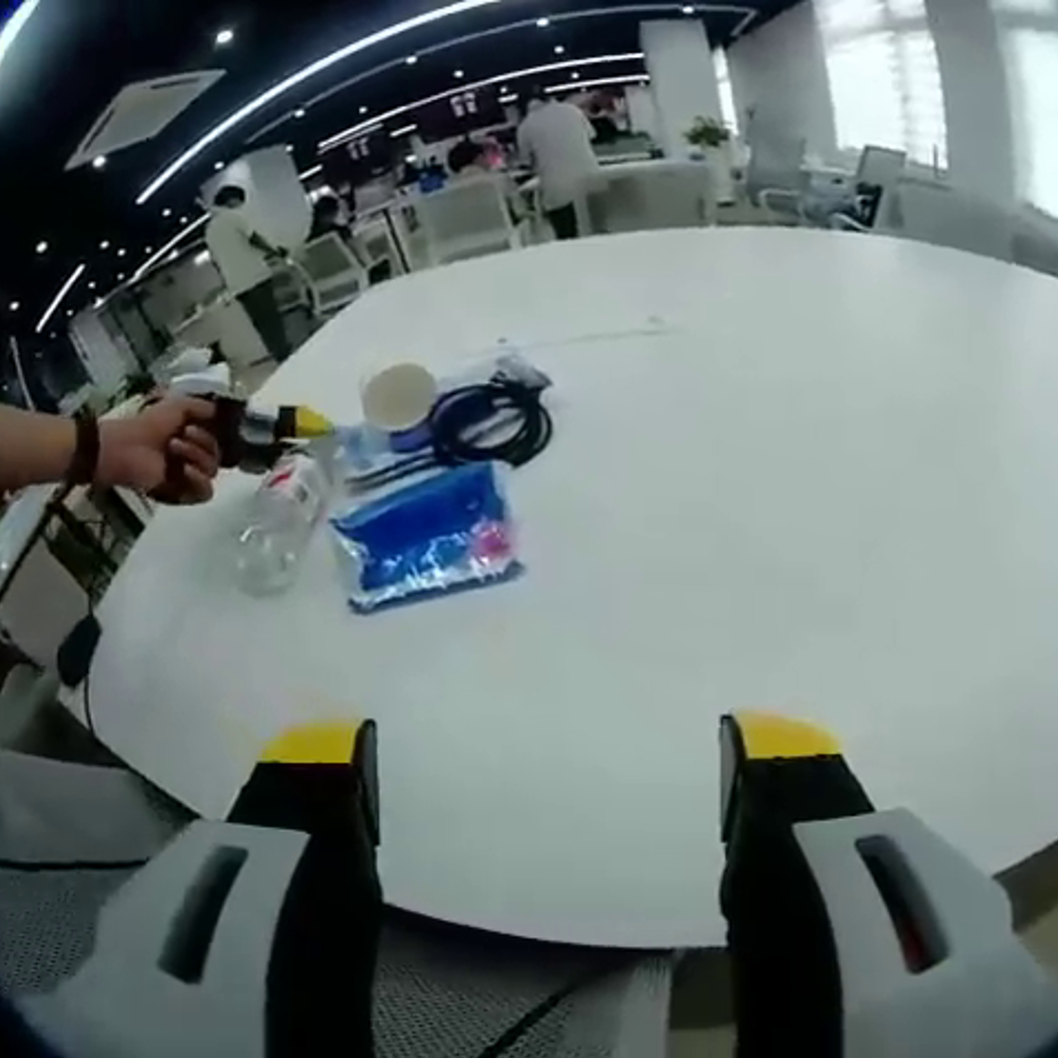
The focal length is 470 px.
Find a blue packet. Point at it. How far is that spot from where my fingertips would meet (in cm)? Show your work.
Where the fingertips would meet: pixel (584, 717), depth ≈ 12.8 cm
Blue packet: pixel (435, 537), depth ≈ 33.3 cm
Ahead = object depth - fingertip depth = 33.3 - 12.8 = 20.5 cm
Right of the fingertips ≈ -9.0 cm
Down from the fingertips ≈ -4.6 cm
Straight-line distance = √(ahead² + right² + down²) = √(20.5² + (-9.0)² + (-4.6)²) = 22.9 cm
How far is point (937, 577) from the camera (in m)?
0.223
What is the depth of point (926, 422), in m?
0.317
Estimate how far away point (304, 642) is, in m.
0.318
